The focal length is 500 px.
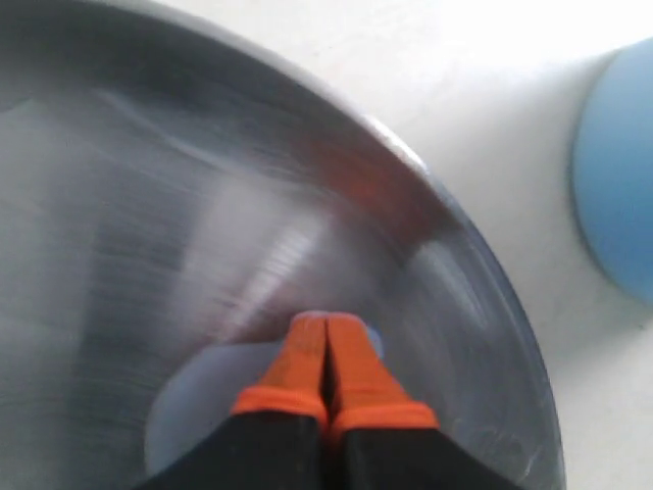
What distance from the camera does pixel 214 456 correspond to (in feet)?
0.209

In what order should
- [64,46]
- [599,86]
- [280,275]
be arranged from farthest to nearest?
[599,86] > [280,275] > [64,46]

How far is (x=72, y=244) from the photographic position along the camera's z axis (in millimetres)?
108

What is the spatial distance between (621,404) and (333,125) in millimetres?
132

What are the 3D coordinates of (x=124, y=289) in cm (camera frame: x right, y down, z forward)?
(-4.4, 1.5, 11.2)

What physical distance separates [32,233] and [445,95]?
0.106 metres

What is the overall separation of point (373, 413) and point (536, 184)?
9.9 cm

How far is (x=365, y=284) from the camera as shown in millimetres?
130

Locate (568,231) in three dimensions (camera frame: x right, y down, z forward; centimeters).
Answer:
(7.4, 0.3, 15.4)

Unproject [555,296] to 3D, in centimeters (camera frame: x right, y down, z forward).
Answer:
(7.0, 2.2, 15.3)

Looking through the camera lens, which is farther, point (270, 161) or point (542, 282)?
point (542, 282)

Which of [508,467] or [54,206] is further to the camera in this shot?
[508,467]

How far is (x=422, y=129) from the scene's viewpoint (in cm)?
13.6

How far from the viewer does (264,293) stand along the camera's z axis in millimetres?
122

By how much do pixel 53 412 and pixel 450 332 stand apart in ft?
0.315

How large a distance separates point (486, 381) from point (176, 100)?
10.7 centimetres

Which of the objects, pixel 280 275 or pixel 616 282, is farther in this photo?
pixel 616 282

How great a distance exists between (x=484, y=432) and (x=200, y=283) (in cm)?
8.7

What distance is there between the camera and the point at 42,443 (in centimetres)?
10.8

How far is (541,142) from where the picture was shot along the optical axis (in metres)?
0.150

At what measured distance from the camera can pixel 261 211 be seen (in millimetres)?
121

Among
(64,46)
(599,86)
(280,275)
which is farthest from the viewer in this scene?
(599,86)

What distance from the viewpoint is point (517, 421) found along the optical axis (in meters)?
0.139
